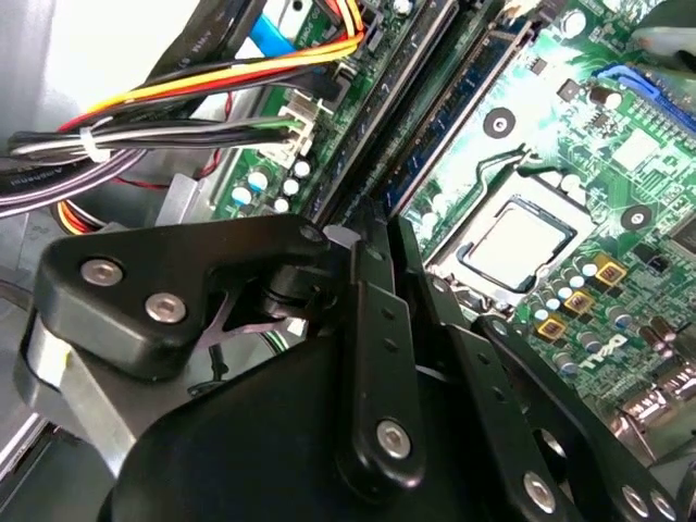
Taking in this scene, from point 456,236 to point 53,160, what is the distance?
5.71 inches

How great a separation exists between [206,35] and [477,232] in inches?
4.99

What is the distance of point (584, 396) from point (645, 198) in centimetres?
11.8

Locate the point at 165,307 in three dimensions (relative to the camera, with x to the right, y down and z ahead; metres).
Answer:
(-0.031, 0.009, 0.074)

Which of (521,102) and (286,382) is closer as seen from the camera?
(286,382)

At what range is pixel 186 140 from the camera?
0.120m

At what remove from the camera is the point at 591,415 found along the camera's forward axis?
101 millimetres

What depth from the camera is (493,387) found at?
8.9 cm

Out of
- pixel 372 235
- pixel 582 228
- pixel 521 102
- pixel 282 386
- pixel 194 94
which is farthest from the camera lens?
pixel 582 228

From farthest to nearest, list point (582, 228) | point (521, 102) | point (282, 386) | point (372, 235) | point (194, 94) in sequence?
point (582, 228)
point (521, 102)
point (372, 235)
point (194, 94)
point (282, 386)

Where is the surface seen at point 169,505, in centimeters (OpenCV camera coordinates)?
(-2.1, 2.9, 5.0)

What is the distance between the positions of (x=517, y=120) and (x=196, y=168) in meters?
0.134

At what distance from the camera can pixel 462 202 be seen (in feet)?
0.589

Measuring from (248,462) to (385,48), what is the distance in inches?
5.39

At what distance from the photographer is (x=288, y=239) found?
0.361 feet

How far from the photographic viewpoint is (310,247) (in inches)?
4.40

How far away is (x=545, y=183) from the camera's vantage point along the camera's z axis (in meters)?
0.171

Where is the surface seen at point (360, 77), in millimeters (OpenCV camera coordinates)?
(5, -64, 153)

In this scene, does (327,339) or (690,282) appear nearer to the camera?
(327,339)

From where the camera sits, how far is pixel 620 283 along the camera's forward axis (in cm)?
19.8

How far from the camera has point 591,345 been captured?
0.208 metres

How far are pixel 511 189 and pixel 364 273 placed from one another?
92mm
